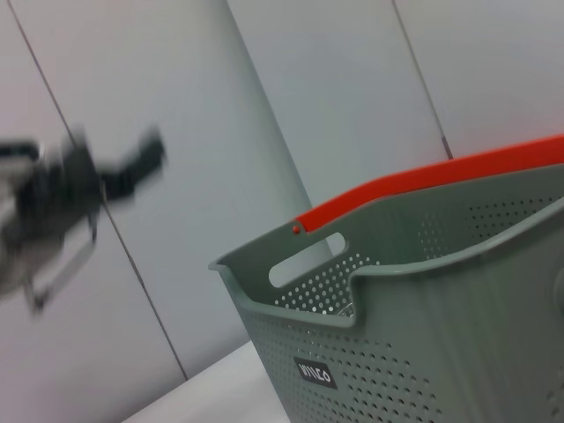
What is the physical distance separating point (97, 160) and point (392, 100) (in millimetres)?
463

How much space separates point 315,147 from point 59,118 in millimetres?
391

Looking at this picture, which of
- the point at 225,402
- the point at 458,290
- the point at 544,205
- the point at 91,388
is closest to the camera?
the point at 458,290

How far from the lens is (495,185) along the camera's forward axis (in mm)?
528

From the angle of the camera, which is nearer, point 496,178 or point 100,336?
point 496,178

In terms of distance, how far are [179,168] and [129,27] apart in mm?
237

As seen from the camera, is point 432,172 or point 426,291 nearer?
point 426,291

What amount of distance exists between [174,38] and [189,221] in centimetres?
30.8

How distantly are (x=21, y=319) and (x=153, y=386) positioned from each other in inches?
8.75

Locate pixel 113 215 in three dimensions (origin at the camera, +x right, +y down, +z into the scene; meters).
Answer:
(-0.272, 0.004, 0.837)

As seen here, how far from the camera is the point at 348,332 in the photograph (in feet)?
1.144

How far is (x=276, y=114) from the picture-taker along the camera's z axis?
0.923 m

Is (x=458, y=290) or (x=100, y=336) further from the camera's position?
(x=100, y=336)

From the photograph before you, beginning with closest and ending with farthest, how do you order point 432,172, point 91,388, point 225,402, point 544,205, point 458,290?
point 458,290 < point 544,205 < point 432,172 < point 225,402 < point 91,388

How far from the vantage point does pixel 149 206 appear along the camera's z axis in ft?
2.835

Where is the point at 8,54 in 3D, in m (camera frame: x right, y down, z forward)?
(-0.404, -0.231, 0.780)

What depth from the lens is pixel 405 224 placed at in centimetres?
64.4

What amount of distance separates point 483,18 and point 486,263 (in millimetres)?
307

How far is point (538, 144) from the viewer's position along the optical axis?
1.553ft

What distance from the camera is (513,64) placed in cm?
47.4

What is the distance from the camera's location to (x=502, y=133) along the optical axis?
0.515m

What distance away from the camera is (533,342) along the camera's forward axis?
0.281 meters

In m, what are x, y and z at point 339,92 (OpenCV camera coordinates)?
(0.071, -0.164, 0.726)
